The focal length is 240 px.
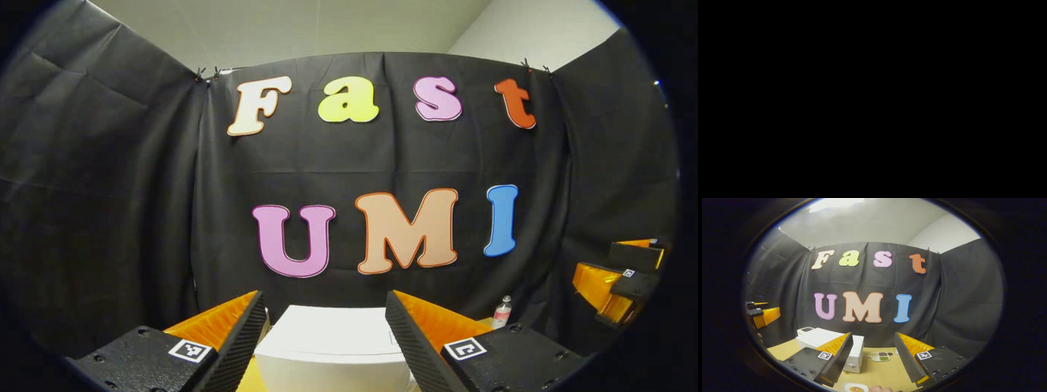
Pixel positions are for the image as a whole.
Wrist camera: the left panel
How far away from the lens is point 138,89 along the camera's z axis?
521 mm

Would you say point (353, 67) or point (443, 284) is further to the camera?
point (353, 67)

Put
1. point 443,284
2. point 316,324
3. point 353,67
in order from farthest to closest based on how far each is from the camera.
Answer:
point 353,67, point 443,284, point 316,324

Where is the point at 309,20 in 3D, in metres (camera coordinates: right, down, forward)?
(-0.306, -1.773, 1.535)

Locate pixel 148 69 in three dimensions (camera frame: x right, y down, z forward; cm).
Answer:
(-78.0, -56.8, 54.2)

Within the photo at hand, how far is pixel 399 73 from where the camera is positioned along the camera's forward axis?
2.737ft

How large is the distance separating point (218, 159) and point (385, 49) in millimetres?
2189

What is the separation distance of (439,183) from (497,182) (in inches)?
9.37

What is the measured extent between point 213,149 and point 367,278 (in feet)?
2.719

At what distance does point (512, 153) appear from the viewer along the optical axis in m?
0.740

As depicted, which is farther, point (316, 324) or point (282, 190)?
point (282, 190)

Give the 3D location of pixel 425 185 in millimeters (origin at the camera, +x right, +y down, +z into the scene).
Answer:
(252, -38, 748)

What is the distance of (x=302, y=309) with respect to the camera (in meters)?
0.576

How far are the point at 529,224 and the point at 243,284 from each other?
3.672 feet

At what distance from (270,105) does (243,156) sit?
0.275m

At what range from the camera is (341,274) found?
2.406 feet

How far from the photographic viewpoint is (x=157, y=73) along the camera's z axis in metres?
0.604

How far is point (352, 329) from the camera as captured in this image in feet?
1.532

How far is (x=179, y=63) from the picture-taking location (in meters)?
0.731

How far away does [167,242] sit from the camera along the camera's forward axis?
0.682 meters

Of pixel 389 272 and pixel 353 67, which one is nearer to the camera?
pixel 389 272

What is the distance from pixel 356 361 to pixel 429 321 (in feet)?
1.155

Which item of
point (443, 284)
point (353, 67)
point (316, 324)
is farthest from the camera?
point (353, 67)
